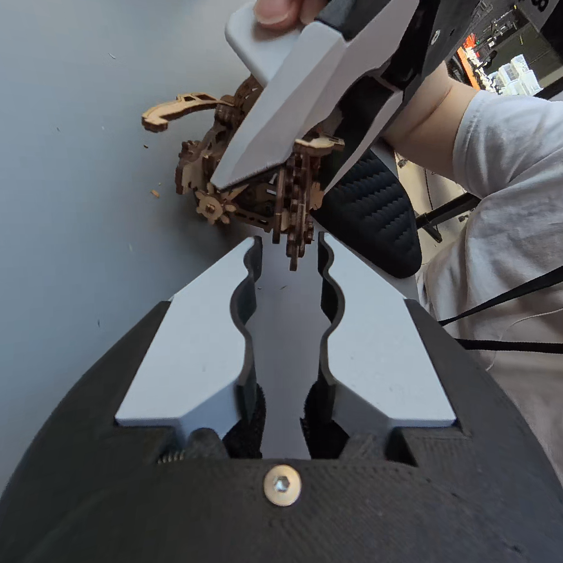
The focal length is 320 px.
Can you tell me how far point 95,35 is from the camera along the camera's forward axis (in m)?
0.156

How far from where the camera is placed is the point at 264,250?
0.191 meters

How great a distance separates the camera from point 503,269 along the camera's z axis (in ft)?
1.033

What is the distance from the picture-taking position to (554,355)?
0.853 feet

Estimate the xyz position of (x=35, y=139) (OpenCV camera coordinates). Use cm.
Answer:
(-9.5, -5.6, 12.3)

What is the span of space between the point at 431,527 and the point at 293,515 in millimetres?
20

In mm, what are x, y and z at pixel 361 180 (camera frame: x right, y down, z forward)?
(72, -92, 275)

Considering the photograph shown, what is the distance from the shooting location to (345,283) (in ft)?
0.331

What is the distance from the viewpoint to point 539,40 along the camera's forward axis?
3746 millimetres

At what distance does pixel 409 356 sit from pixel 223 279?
0.197ft

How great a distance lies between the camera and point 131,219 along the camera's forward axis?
0.456ft

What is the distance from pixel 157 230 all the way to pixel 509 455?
0.143 metres

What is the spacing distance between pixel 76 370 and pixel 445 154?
0.430 m

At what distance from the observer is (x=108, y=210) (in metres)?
0.134

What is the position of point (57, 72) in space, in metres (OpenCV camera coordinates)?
(-0.097, -0.092, 0.136)

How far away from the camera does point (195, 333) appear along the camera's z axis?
8.5 centimetres

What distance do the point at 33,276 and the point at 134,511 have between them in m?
0.093
